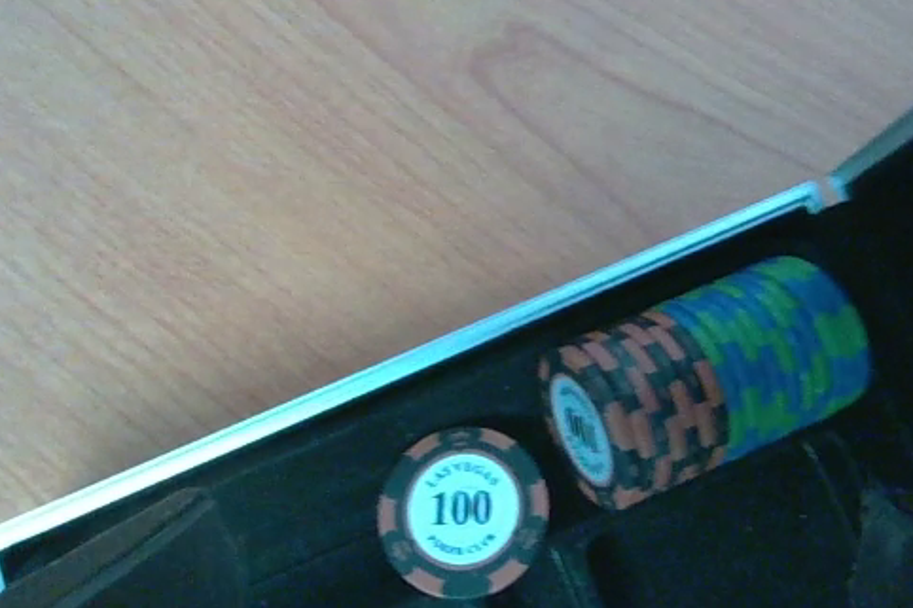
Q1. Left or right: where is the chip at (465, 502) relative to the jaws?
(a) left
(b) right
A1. a

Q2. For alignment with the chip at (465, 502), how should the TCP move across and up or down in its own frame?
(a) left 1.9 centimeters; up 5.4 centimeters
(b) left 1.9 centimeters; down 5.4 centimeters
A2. b

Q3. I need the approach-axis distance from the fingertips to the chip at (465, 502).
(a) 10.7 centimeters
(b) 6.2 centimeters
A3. b

